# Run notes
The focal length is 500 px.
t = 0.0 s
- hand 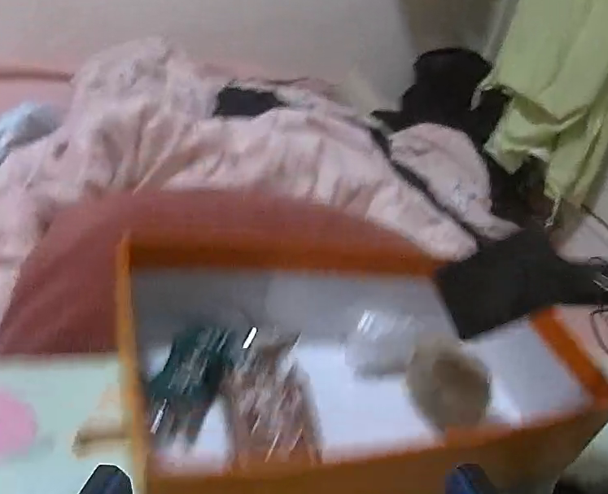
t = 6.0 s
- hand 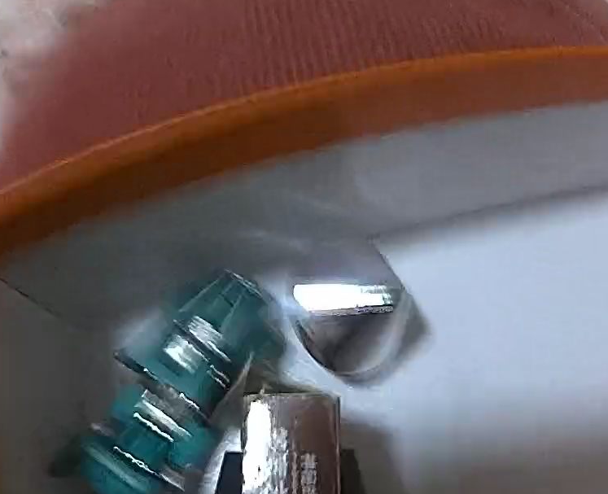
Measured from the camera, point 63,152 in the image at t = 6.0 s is 6.1 in away.
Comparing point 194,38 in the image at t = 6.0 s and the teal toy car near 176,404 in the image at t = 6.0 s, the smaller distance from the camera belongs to the teal toy car near 176,404 in the image at t = 6.0 s.
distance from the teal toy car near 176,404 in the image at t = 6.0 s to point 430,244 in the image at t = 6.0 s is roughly 3.3 in
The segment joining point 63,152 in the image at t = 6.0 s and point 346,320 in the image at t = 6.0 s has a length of 4.3 in.
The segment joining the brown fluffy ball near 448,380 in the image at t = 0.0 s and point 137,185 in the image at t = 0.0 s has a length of 16.5 in.
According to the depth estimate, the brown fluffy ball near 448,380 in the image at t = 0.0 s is 10.0 in from the camera.
